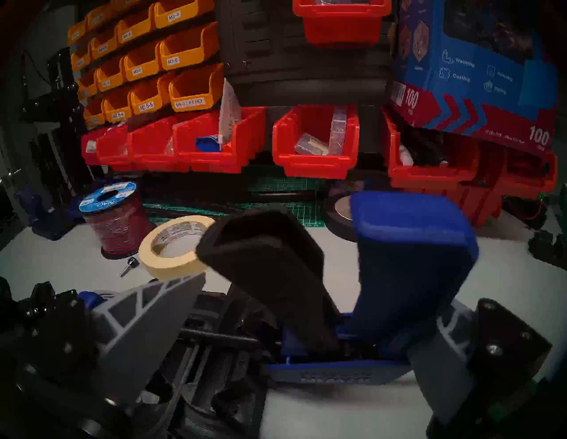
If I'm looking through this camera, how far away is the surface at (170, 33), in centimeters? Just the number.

35.6

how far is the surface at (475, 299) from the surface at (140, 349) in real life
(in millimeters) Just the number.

307

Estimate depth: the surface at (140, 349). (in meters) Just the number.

0.058

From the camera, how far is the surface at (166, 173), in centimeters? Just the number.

52.3

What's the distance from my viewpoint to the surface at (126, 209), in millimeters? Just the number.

291

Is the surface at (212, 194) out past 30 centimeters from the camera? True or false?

true

